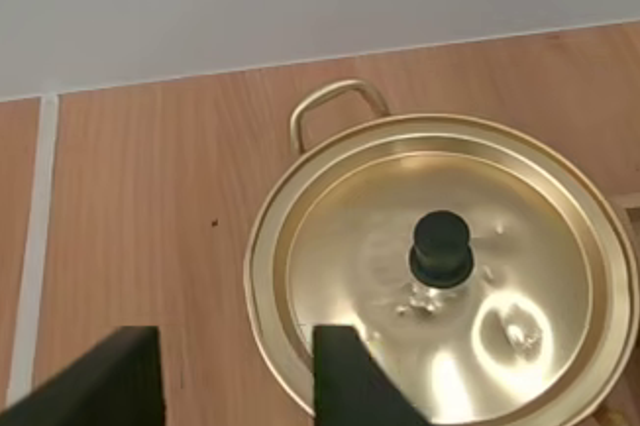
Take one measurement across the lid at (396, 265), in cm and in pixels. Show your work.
Actual span ~ 16.7 cm
Edge pixels: (257, 225), (634, 333)
Span in the image = sqrt((634 - 257)**2 + (333 - 225)**2) = 392 px
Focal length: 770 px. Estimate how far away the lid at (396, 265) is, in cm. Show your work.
Distance from the camera = focal length * actual span / span in the image = 770 * 16.7 / 392 = 32.8 cm
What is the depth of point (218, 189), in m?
0.456
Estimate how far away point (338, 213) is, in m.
0.354
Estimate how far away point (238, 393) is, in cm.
38.2
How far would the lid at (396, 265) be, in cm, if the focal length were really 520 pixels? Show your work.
Distance from the camera = focal length * actual span / span in the image = 520 * 16.7 / 392 = 22.2 cm
